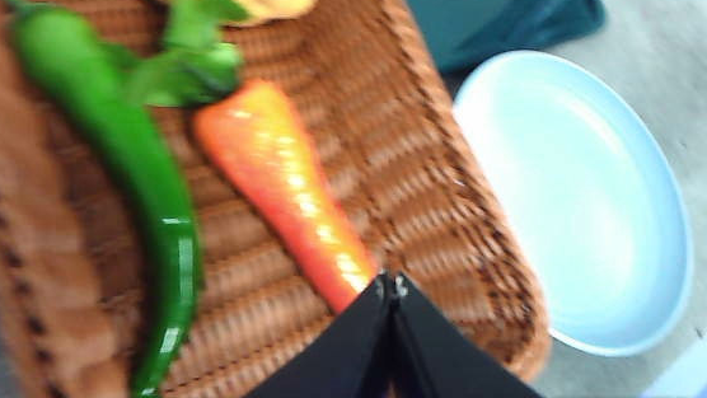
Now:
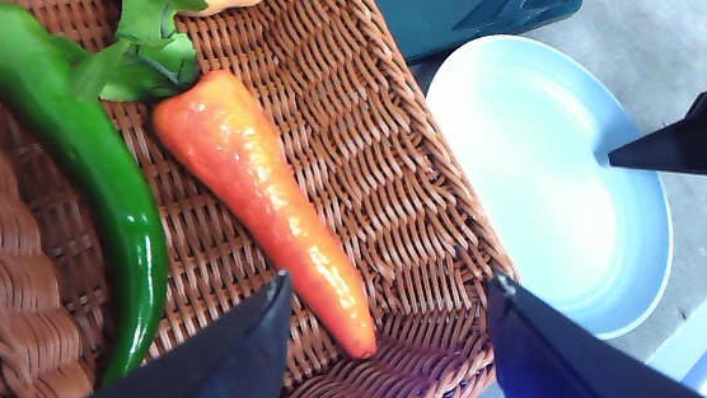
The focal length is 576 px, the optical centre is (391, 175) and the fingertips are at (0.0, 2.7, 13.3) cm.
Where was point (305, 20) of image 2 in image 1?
[343, 34]
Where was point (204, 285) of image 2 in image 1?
[233, 288]
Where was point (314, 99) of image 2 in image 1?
[347, 110]
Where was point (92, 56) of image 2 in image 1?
[141, 63]
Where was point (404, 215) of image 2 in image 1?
[430, 225]
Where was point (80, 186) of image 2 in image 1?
[122, 187]
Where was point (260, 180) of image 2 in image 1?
[294, 187]
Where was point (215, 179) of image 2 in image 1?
[251, 185]
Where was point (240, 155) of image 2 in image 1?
[276, 163]
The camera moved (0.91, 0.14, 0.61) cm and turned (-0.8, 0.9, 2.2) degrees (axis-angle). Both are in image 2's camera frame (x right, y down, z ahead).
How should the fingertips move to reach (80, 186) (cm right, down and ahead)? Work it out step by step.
Same point in image 1: (122, 187)
Lens distortion: small
With the camera's turn undone = (122, 187) rotated by (0.8, -0.9, -2.2) degrees = (111, 190)
Disparity in x = 111 - 80 = 31 px
Pixels from centre = 111 - 391 = -280 px
Depth = (focal length × move right - pixels from centre × move ahead) / disparity = (576 × 0.91 - (-280) × 0.61) / 31 = (524.16 - (-170.8)) / 31 = 694.96 / 31 = 22.4 cm
Right of the camera = (x - centre x) × depth / focal length = (80 - 391) × 22.4 / 576 = -12.1 cm
Down from the camera = (y - centre y) × depth / focal length = (186 - 175) × 22.4 / 576 = 0.4 cm
Offset = (right, down, depth) - fingertips = (-12.1, 0.4, 22.4) - (0.0, 2.7, 13.3) = (-12.1, -2.3, 9.1) cm
If I closed now, would that point be between the fingertips? no
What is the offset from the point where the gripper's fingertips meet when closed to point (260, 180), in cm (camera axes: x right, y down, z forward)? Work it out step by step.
Same point in image 1: (294, 187)
Lens distortion: small
With the camera's turn undone = (294, 187) rotated by (0.8, -0.9, -2.2) degrees = (285, 183)
Disparity in x = 285 - 260 = 25 px
Pixels from centre = 285 - 391 = -106 px
Depth = (focal length × move right - pixels from centre × move ahead) / disparity = (576 × 0.91 - (-106) × 0.61) / 25 = (524.16 - (-64.66)) / 25 = 588.82 / 25 = 23.6 cm
Right of the camera = (x - centre x) × depth / focal length = (260 - 391) × 23.6 / 576 = -5.4 cm
Down from the camera = (y - centre y) × depth / focal length = (180 - 175) × 23.6 / 576 = 0.2 cm
Offset = (right, down, depth) - fingertips = (-5.4, 0.2, 23.6) - (0.0, 2.7, 13.3) = (-5.4, -2.5, 10.3) cm
If I closed now, would that point be between the fingertips? no
